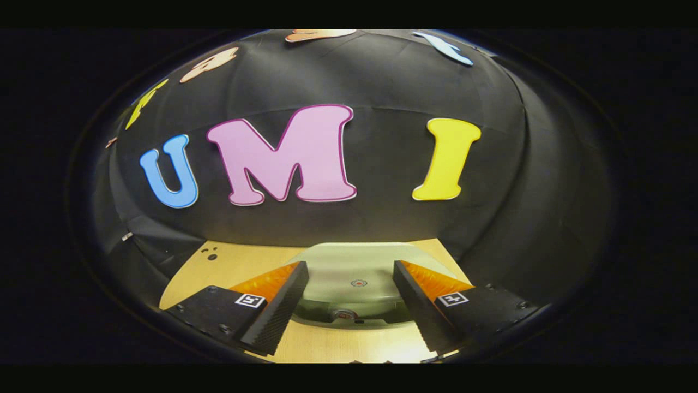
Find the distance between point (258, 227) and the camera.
545 mm

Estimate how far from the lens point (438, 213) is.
544 mm

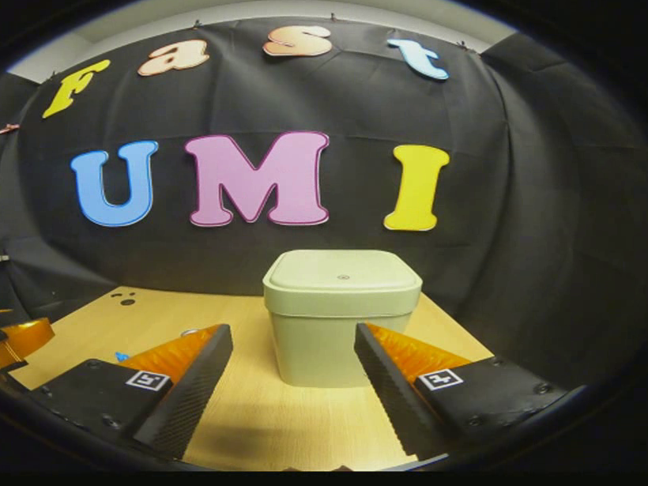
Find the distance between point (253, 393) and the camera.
387 mm

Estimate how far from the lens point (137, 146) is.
490 mm

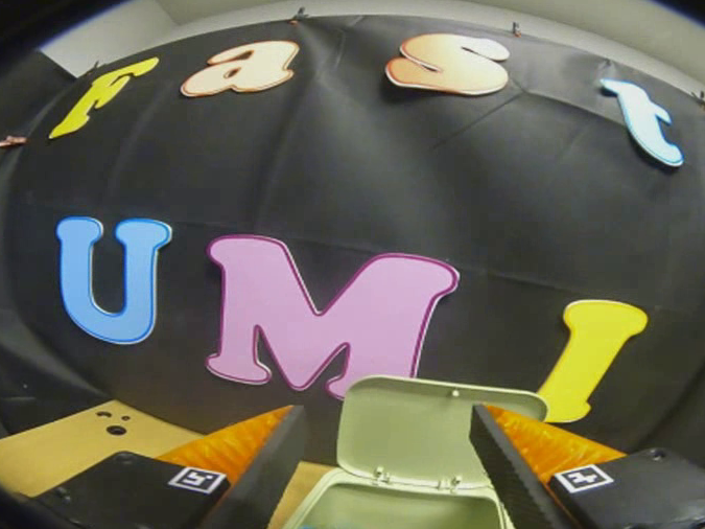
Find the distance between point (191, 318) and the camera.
506 mm

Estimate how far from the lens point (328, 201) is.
462 mm

